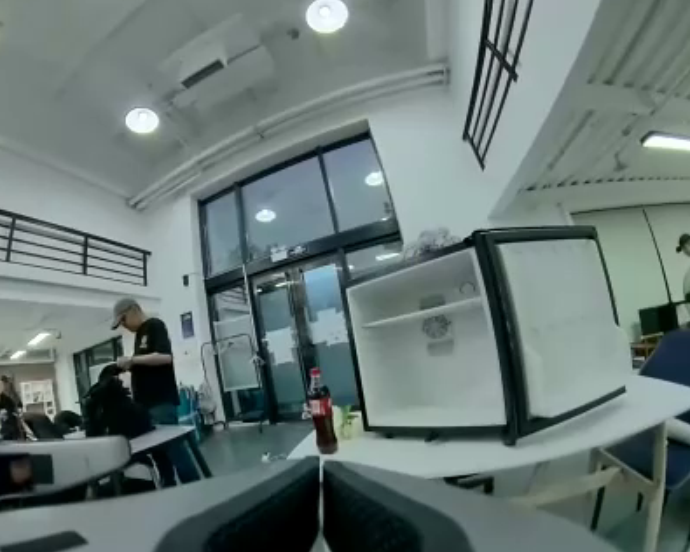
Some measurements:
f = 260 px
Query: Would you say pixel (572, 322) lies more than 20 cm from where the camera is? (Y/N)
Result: Y
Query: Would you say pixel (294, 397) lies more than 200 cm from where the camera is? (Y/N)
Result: Y
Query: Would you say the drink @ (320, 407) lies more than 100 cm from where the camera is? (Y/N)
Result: N
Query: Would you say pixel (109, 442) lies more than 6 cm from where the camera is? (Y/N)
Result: Y
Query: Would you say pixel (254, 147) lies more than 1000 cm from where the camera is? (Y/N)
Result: N
